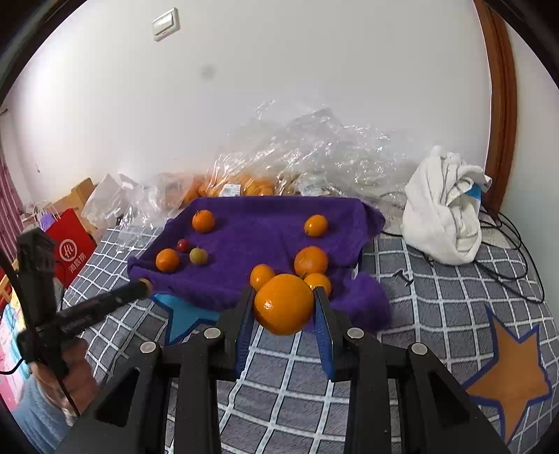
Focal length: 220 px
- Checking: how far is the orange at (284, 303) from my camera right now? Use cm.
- 10.0 cm.
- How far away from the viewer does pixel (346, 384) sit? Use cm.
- 15.7 cm.
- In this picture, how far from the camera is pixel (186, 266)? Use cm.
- 31.2 cm.
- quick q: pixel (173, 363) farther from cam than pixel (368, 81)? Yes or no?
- No.
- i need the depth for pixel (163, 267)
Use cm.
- 29.1 cm.
